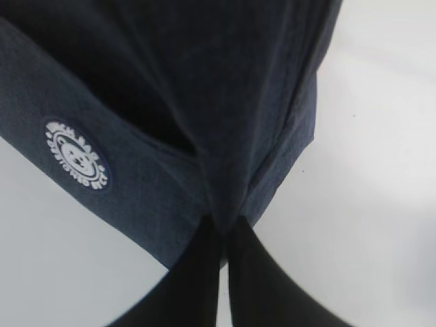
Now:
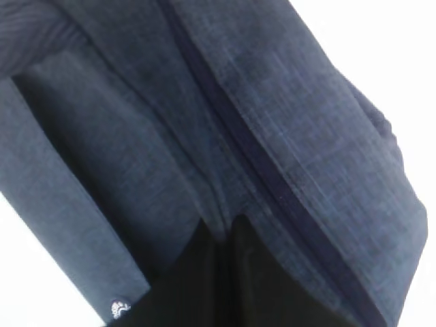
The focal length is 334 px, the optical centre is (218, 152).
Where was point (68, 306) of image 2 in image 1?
[76, 213]
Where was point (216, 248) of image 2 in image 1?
on the gripper
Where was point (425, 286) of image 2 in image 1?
out of view
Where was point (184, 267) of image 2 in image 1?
on the gripper
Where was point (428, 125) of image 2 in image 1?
out of view
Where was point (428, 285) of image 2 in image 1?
out of view
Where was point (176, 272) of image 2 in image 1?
on the gripper
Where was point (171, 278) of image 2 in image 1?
on the gripper
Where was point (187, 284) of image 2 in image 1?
on the gripper
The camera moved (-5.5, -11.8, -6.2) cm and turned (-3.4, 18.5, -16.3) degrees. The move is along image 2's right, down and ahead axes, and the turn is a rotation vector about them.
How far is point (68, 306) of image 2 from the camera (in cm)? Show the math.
Same point in image 1: (76, 213)
Lens distortion: small
With the camera's turn undone = (76, 213) rotated by (3.4, -18.5, 16.3) degrees = (-87, 135)
Parallax in y = 135 - 306 = -171 px
Pixels from centre = 135 - 152 = -17 px
Depth = (focal length * move down - pixels from centre * move ahead) / parallax = (334 * (-11.8) - (-17) * (-6.2)) / (-171) = (-3941.2 - 105.4) / (-171) = -4046.6 / (-171) = 23.7 cm
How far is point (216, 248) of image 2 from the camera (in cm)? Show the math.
Same point in image 1: it moves with the camera, so can't triangulate
Depth by eye: about 9.3 cm
